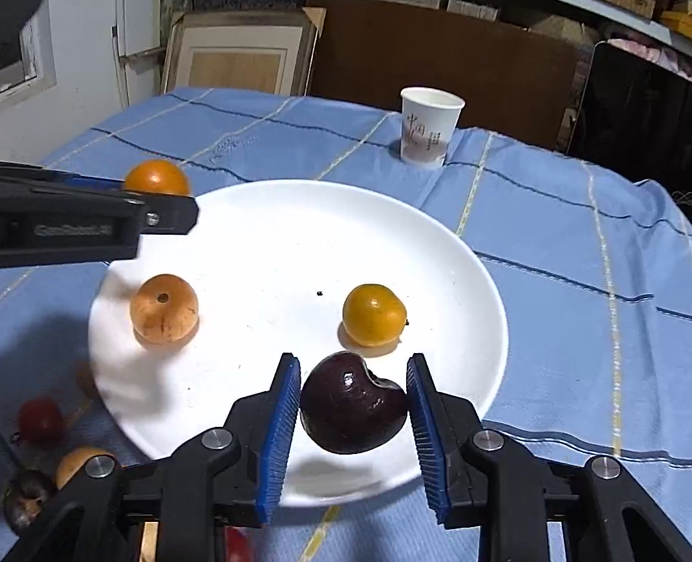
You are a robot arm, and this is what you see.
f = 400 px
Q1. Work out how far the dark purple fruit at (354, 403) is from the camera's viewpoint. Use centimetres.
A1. Depth: 11.2 centimetres.

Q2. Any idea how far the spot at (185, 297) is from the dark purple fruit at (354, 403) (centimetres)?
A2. Looks like 14.8 centimetres.

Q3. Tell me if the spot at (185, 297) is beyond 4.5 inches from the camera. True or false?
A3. true

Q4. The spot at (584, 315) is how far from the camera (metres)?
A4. 0.283 metres.

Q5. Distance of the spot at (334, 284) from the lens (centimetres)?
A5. Somewhere near 28.2 centimetres.

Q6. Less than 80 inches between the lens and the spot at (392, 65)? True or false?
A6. true

